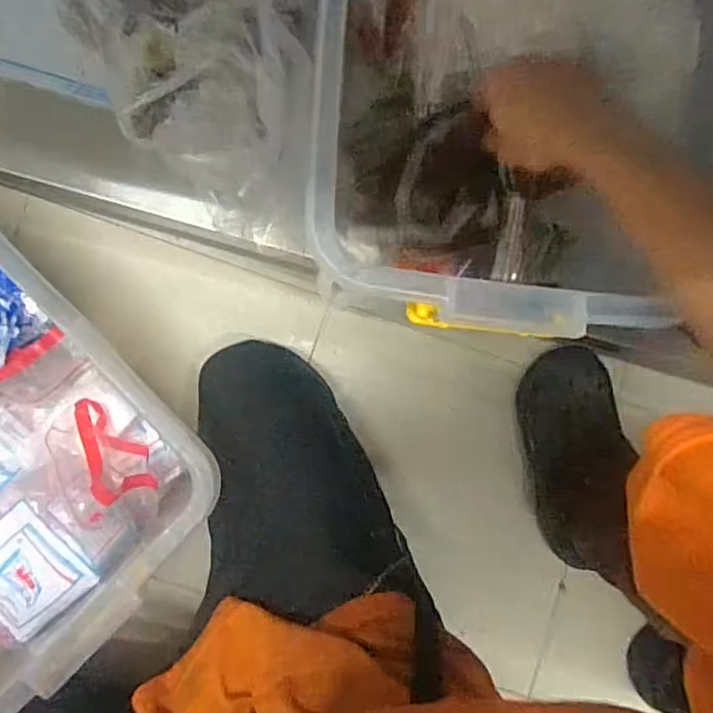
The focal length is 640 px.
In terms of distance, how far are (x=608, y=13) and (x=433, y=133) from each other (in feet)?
0.480

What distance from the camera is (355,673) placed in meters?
0.485

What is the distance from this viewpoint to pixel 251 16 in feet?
1.610

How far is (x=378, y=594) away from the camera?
537mm

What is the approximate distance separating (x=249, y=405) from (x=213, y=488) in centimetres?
13.3

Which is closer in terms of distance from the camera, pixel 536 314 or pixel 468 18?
pixel 536 314

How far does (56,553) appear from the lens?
0.604 meters

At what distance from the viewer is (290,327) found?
32.75 inches

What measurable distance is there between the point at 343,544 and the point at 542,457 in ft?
1.071

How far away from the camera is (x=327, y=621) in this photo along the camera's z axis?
1.715 ft

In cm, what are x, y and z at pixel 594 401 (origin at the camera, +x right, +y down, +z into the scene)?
(28.2, 5.5, 79.9)

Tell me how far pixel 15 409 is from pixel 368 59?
0.521 metres

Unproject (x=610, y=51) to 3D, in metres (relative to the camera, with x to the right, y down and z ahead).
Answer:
(0.185, -0.225, 0.493)

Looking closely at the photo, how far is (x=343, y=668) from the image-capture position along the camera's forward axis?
1.613 feet

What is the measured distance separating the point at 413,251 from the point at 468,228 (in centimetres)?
5.2

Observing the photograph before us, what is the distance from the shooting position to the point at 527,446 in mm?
831

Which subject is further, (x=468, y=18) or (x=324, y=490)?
(x=324, y=490)

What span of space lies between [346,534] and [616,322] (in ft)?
1.048

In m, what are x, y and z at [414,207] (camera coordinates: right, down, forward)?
(0.046, -0.125, 0.546)

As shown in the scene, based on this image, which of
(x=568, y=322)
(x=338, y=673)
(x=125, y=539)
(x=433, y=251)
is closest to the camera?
(x=568, y=322)

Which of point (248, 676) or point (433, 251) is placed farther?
point (433, 251)

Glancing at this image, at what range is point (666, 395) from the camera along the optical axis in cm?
82.8

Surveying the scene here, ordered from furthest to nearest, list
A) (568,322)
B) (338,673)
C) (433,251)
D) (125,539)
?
(125,539) > (433,251) > (338,673) > (568,322)
